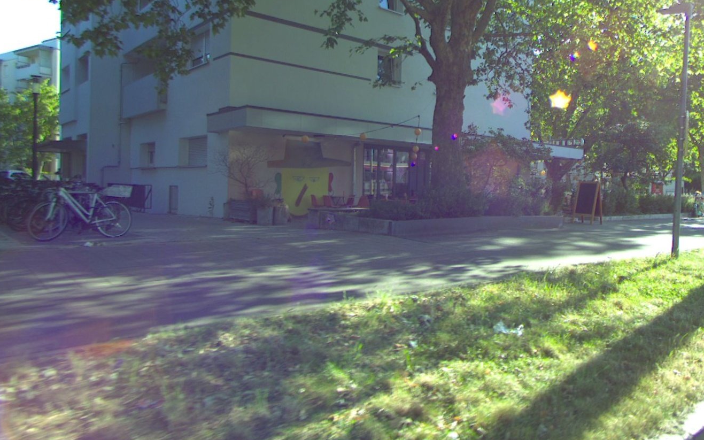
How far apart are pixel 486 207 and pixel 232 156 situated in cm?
679

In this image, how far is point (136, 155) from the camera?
2318 cm

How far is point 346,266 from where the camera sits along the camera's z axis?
23.5 ft

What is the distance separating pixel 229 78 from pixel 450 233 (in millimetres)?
8706

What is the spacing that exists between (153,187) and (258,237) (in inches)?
539

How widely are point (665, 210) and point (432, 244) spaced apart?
18.0 meters

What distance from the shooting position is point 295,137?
58.0 feet

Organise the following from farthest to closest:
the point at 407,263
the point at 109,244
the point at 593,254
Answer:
the point at 593,254, the point at 109,244, the point at 407,263

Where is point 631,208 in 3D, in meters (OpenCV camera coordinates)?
(11.42, -0.44, 21.42)

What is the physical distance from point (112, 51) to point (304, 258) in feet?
16.1

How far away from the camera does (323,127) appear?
16117 millimetres

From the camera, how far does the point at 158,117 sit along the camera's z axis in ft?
68.5

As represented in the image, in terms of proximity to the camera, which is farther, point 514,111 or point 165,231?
point 514,111

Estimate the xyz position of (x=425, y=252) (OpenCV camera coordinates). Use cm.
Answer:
(122, 51, 876)

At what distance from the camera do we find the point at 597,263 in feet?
27.0

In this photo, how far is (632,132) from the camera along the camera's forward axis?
2058 centimetres

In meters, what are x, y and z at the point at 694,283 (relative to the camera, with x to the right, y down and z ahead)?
(4.68, 0.83, 7.20)

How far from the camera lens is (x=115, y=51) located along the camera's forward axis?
9051mm

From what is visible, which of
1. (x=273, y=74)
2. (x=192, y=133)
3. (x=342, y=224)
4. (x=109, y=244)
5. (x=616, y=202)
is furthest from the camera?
(x=616, y=202)

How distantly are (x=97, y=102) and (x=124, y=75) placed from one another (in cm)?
170

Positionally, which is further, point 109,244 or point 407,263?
point 109,244

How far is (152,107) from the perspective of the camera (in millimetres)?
20304

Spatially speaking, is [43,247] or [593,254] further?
[593,254]
